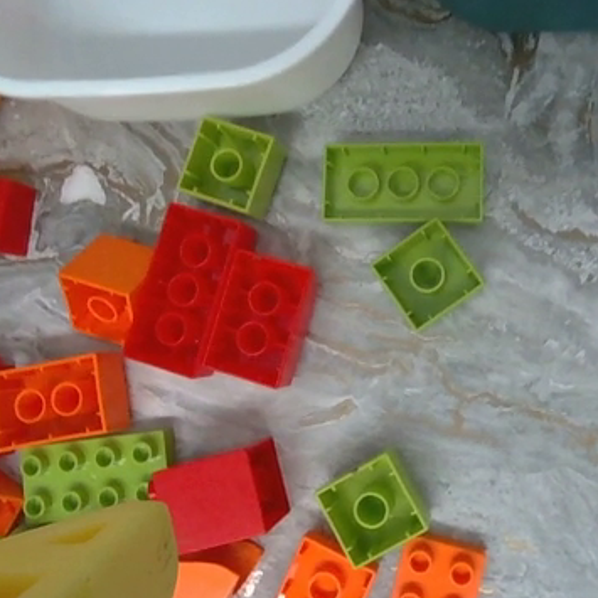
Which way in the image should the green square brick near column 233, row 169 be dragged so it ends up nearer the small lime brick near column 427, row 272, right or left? right
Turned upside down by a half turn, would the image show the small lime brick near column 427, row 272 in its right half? no
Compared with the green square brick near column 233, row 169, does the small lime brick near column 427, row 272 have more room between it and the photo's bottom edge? no
